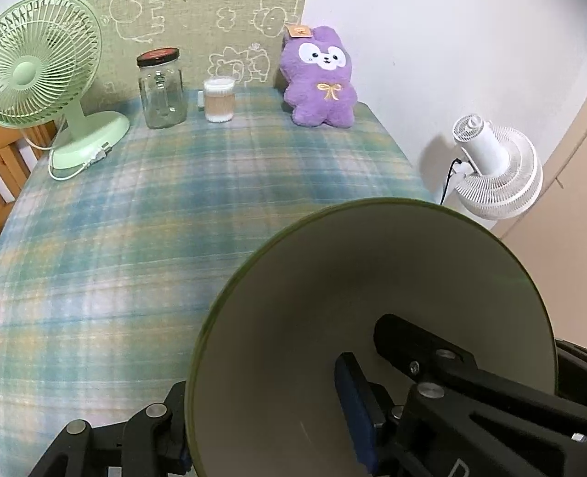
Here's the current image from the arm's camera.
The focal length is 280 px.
> In three-dimensional space, how far apart are the cotton-swab tub at [220, 100] and the purple plush at [320, 82]? Measure in inches. Just the number.
6.9
> How much distance separates the camera from the cotton-swab tub at [220, 100]? Measure in inches. Just the number.
17.0
> Compared with the purple plush at [320, 82], is the surface at [238, 212] closer to the camera?
yes
> Compared to the surface at [315, 239], how much farther from the lens is the surface at [255, 93]? Measure in inches. Just the number.
17.4
